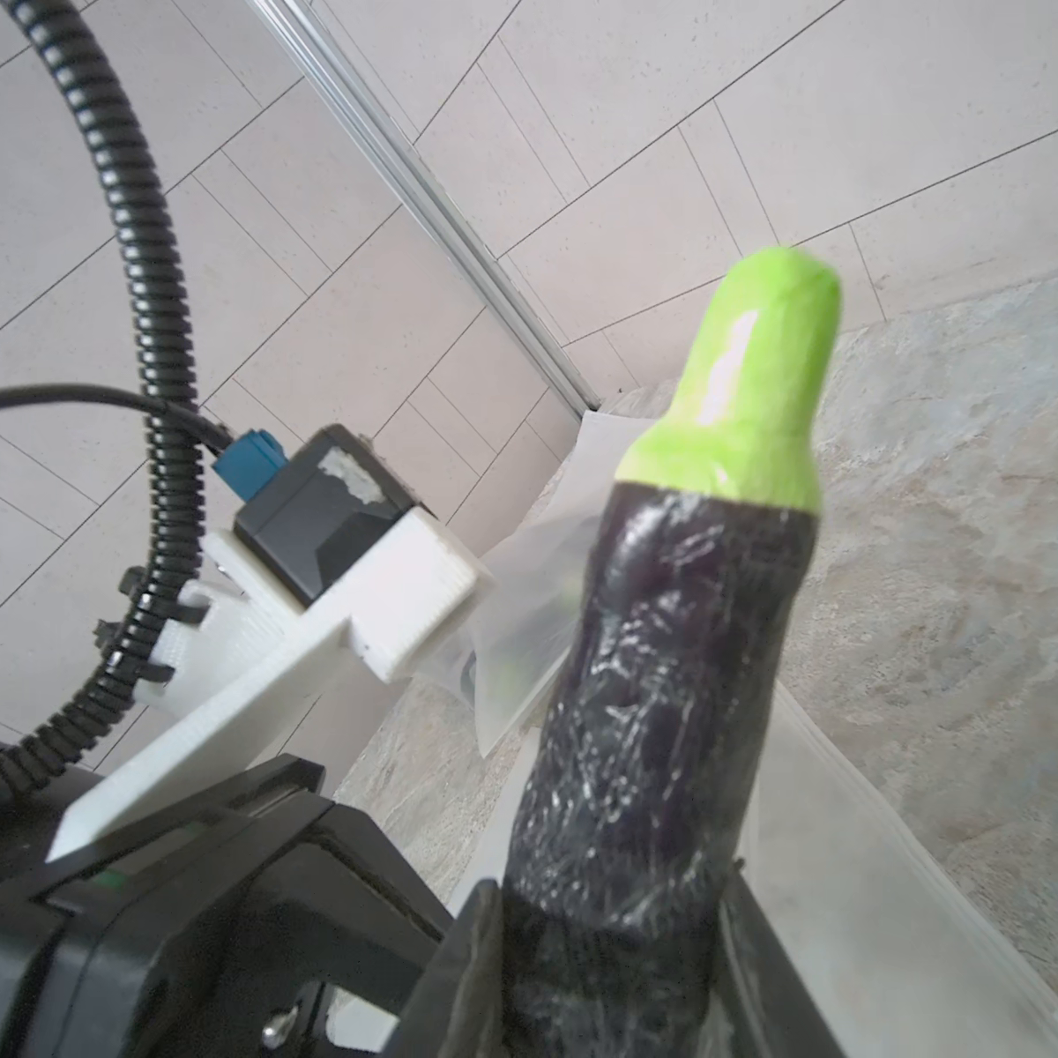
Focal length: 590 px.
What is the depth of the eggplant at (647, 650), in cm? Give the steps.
Real span ≈ 2.5 cm
Edge pixels: (576, 634), (773, 680)
Apparent span = √((773 − 576)² + (680 − 634)²) = 202 px
Depth = focal length × real span ÷ apparent span = 590 × 2.5 ÷ 202 = 7.3 cm
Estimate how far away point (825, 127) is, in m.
0.419
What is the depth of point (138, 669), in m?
0.136
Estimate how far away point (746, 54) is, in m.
0.412
